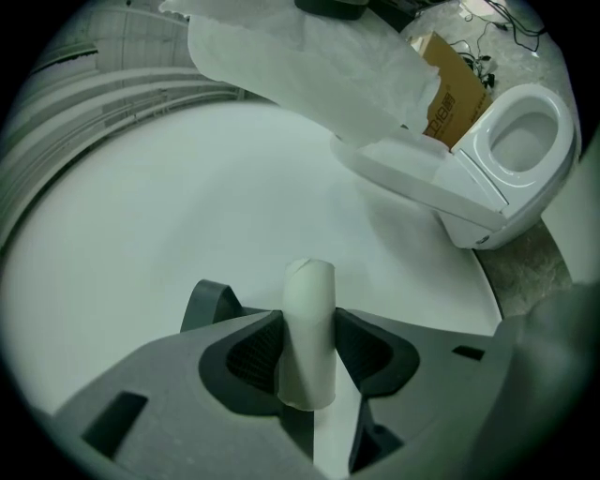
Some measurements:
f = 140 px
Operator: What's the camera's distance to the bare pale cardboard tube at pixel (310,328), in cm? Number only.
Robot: 9
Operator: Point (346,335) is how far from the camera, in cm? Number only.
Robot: 8
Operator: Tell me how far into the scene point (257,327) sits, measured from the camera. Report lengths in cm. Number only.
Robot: 7
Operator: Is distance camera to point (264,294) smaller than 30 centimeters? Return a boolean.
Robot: true
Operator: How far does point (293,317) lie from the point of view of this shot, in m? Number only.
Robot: 0.09
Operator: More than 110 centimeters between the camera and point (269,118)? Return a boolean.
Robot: false
